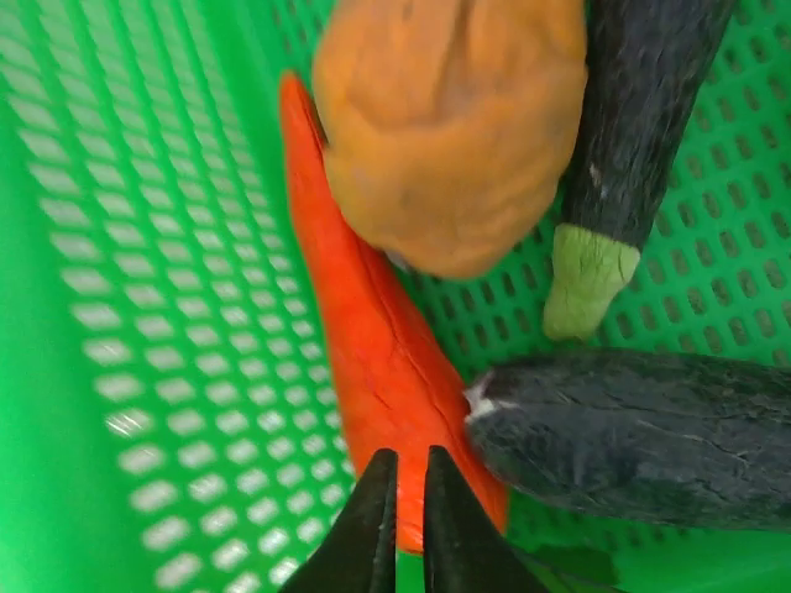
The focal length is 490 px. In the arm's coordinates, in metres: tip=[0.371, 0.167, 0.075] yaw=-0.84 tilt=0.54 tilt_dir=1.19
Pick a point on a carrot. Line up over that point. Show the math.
Carrot: pixel (402, 402)
Where the gripper would land: (435, 441)
Offset right in the picture: about -0.008 m
Offset up in the picture: about 0.009 m
Picture right, in the arm's axes = (cos(yaw), sin(yaw)) = (cos(-0.84), sin(-0.84)) = (0.667, -0.745)
Picture up, in the arm's axes = (-sin(yaw), cos(yaw)) = (0.745, 0.667)
Move = offset right * picture right + offset up * picture up = -0.008 * (0.667, -0.745) + 0.009 * (0.745, 0.667) = (0.001, 0.012) m
Target = tip + move = (0.371, 0.167) + (0.001, 0.012) = (0.372, 0.179) m
Distance to move = sqrt(0.001^2 + 0.012^2) = 0.012 m
Lined up already (within 0.02 m)? 0.012 < 0.02, so yes
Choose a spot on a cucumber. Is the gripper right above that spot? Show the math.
Cucumber: pixel (660, 439)
Where the gripper would land: (435, 441)
Offset right in the picture: about 0.049 m
Offset up in the picture: about 0.004 m
Picture right, in the arm's axes = (cos(yaw), sin(yaw)) = (cos(-0.84), sin(-0.84)) = (0.667, -0.745)
Picture up, in the arm's axes = (-sin(yaw), cos(yaw)) = (0.745, 0.667)
Move = offset right * picture right + offset up * picture up = 0.049 * (0.667, -0.745) + 0.004 * (0.745, 0.667) = (0.036, -0.034) m
Target = tip + move = (0.371, 0.167) + (0.036, -0.034) = (0.407, 0.133) m
Distance to move = sqrt(0.036^2 + (-0.034)^2) = 0.050 m
Lined up (within 0.02 m)? 0.050 >= 0.02, so no
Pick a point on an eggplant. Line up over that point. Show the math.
Eggplant: pixel (651, 48)
Where the gripper would land: (435, 441)
Offset right in the picture: about 0.050 m
Offset up in the picture: about 0.089 m
Picture right, in the arm's axes = (cos(yaw), sin(yaw)) = (cos(-0.84), sin(-0.84)) = (0.667, -0.745)
Picture up, in the arm's axes = (-sin(yaw), cos(yaw)) = (0.745, 0.667)
Move = offset right * picture right + offset up * picture up = 0.050 * (0.667, -0.745) + 0.089 * (0.745, 0.667) = (0.100, 0.022) m
Target = tip + move = (0.371, 0.167) + (0.100, 0.022) = (0.471, 0.189) m
Distance to move = sqrt(0.100^2 + 0.022^2) = 0.102 m
Lined up already (within 0.02 m)? 0.102 >= 0.02, so no
